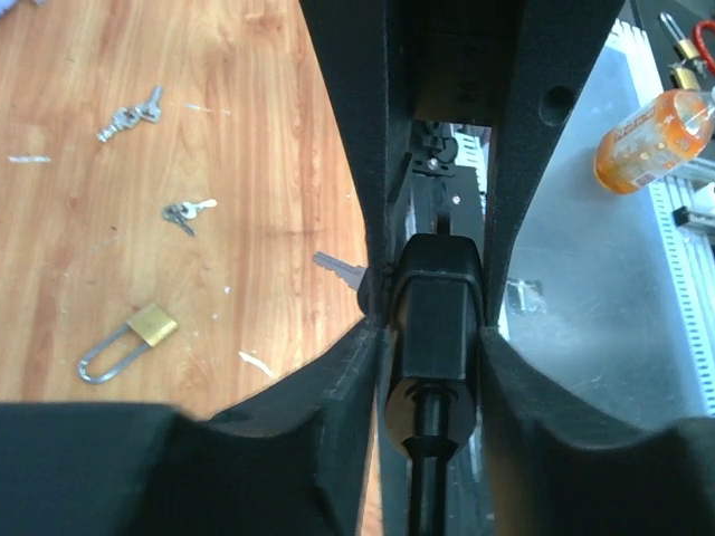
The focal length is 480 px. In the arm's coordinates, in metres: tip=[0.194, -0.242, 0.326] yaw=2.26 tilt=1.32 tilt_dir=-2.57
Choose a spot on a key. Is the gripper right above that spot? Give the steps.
Key: at (150, 112)
Spot straight below the gripper: (427, 332)
Error right in the picture: about -0.156 m
Error up in the picture: about 0.271 m
Picture right, in the arm's axes = (cos(yaw), sin(yaw)) = (cos(2.26), sin(2.26)) = (-0.636, 0.772)
Picture up, in the arm's axes = (-sin(yaw), cos(yaw)) = (-0.772, -0.636)
Move = error right * picture right + error up * picture up = -0.156 * (-0.636, 0.772) + 0.271 * (-0.772, -0.636) = (-0.110, -0.293) m
New position = tip + move = (0.194, -0.242) + (-0.110, -0.293) = (0.084, -0.535) m
Distance to move = sqrt((-0.110)^2 + (-0.293)^2) = 0.313 m
Lined up (within 0.02 m)? 0.313 >= 0.02, so no
